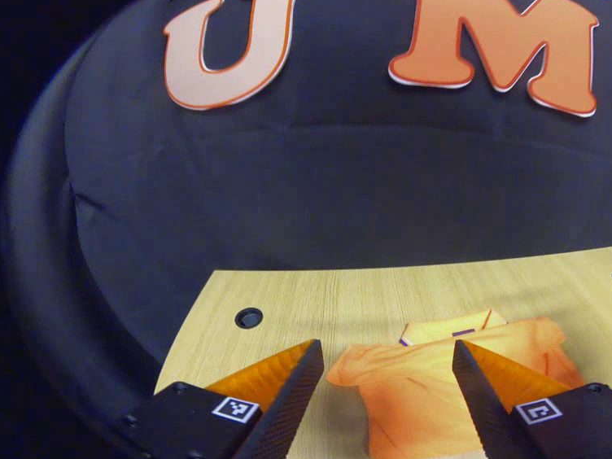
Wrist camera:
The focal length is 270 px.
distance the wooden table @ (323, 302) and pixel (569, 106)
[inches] 24.6
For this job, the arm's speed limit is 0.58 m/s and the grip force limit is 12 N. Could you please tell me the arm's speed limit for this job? 0.58 m/s
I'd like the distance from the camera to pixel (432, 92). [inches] 11.5
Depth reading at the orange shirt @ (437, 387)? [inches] 10.2
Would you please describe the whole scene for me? A light wood-grain table stands in front of a dark fabric backdrop, with large orange letters attached near the top of the view. A piece of orange cloth lies on the table, with a flat yellowish item partly tucked behind it. Two dark gripper fingers with orange inner surfaces and square black-and-white markers reach in from the bottom.
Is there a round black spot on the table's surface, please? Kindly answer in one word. Yes
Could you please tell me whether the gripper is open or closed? It is open.
